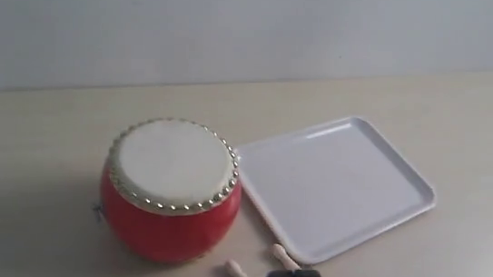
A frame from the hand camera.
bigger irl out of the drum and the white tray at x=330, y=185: the white tray
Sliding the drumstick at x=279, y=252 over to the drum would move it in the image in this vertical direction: up.
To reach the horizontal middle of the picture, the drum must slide right.
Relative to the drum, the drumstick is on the right in the image.
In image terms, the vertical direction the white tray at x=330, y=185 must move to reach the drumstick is down.
